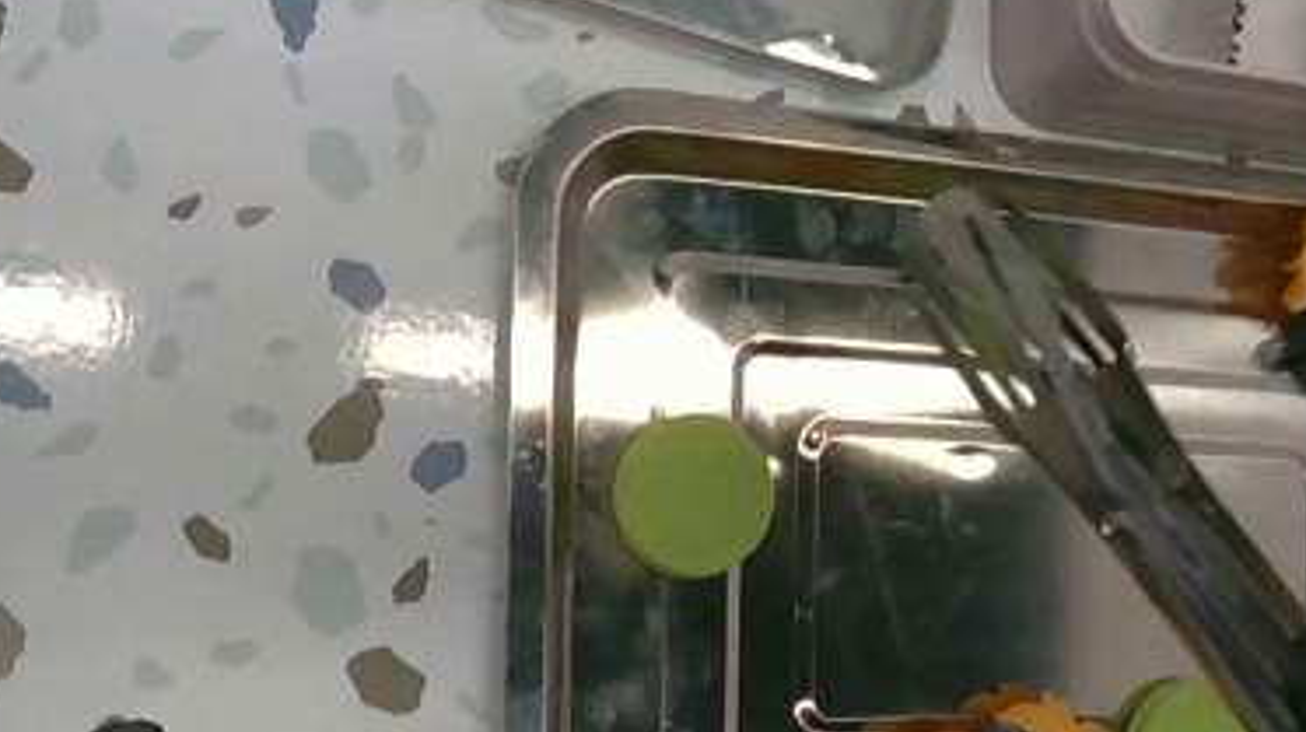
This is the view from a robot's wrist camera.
Prompt: Give your best guess for how wide the green disc at (x=691, y=495) is. (in cm)
Response: Approximately 4 cm

Prompt: Camera distance of the green disc at (x=691, y=495) (cm)?
Response: Approximately 37 cm

